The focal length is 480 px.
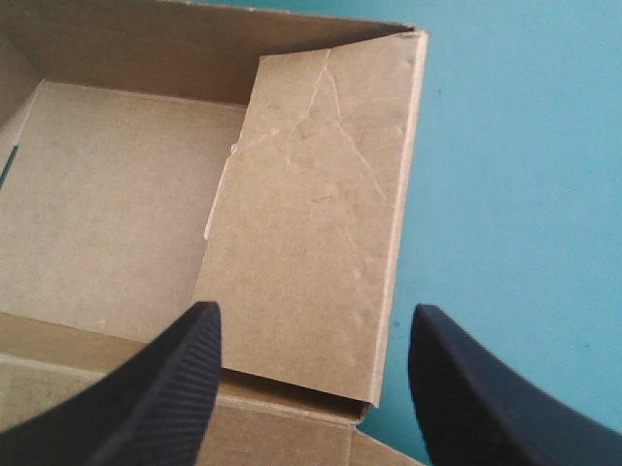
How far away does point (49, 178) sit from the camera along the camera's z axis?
0.347m

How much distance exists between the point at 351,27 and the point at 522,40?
17.9 cm

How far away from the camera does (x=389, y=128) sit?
0.743ft

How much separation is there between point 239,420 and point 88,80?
0.289 meters

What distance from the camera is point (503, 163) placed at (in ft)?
1.073

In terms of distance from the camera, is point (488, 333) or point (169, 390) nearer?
point (169, 390)

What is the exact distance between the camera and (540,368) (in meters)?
0.282

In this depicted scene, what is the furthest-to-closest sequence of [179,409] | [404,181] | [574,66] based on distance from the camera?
[574,66], [404,181], [179,409]

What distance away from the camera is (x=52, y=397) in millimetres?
190

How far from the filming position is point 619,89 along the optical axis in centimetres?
33.9

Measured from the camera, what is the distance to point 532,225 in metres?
0.311

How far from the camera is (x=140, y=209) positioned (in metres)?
0.333

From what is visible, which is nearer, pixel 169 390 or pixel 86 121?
pixel 169 390

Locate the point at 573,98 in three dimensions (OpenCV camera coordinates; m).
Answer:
(0.185, -0.078, 0.339)

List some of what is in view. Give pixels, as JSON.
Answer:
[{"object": "creased side wall", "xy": [311, 223]}]

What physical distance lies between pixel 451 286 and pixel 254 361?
0.152 meters

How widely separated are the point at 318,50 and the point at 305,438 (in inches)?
7.62

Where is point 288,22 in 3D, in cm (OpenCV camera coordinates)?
(-1.1, -9.9, 25.3)
